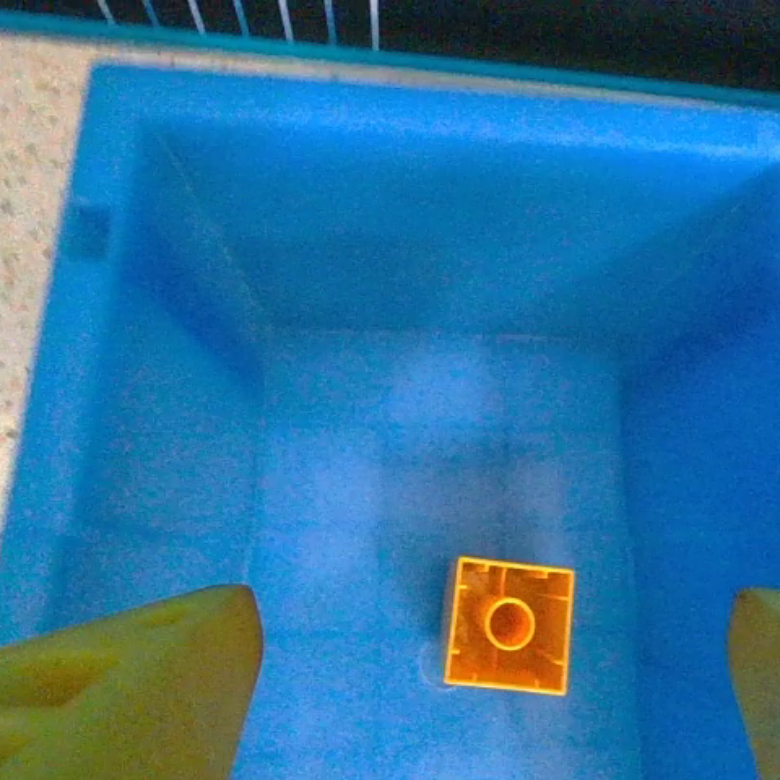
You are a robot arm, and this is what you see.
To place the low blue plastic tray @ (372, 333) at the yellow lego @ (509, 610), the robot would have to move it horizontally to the right in the image.
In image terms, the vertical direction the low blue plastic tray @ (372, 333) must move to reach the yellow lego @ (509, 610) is down.
